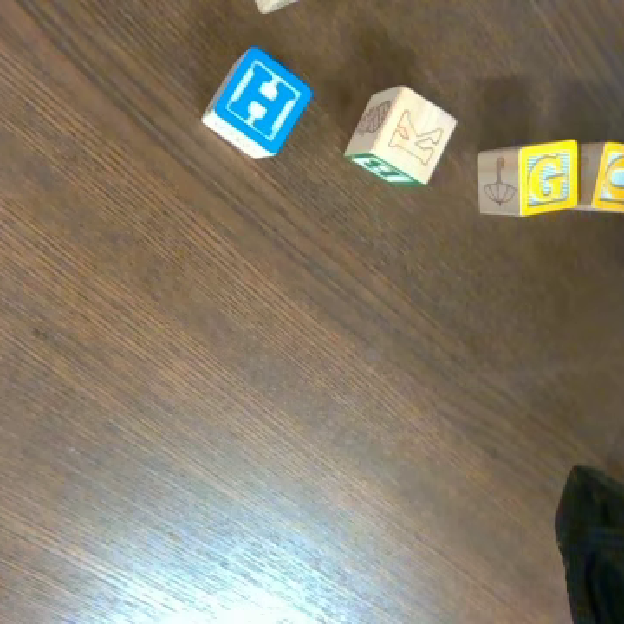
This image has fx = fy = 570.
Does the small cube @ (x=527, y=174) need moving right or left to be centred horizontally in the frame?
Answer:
Left
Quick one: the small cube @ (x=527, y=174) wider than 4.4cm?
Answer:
No
